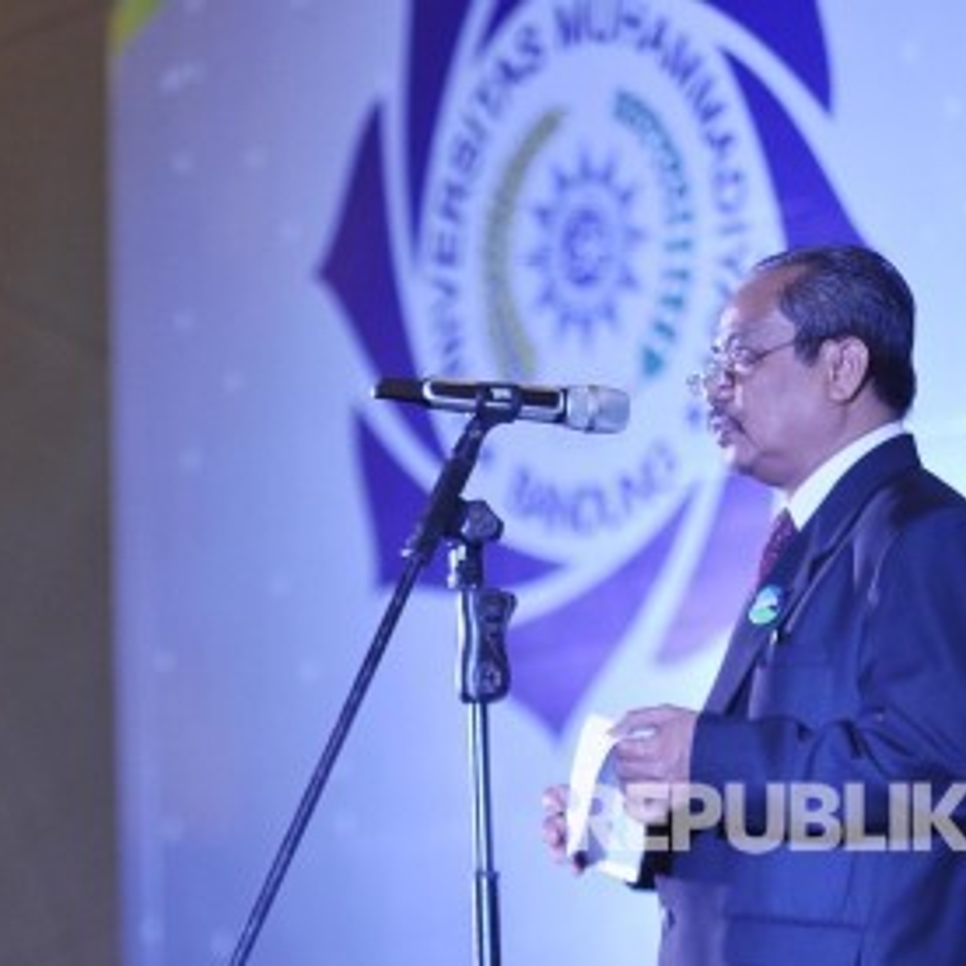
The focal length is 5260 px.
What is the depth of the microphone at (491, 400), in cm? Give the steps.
Edges: (374, 397), (629, 407)
Real size parallel to the image plane ≈ 28.9 cm
Apparent size = √((629 - 374)² + (407 - 397)²) = 255 px
Depth = focal length · real size / apparent size = 5260 · 28.9 / 255 = 596.1 cm
